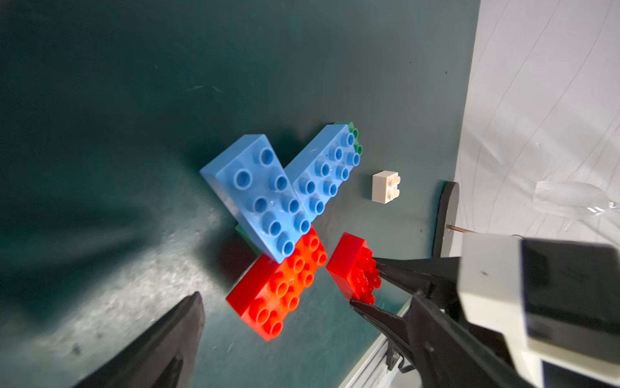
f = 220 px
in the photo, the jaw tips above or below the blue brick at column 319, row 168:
Below.
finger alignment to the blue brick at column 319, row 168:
0.008 metres to the right, then 0.037 metres up.
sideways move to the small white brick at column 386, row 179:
0.093 metres to the right.
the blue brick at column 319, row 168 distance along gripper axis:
0.065 metres.
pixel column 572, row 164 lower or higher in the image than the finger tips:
Higher.
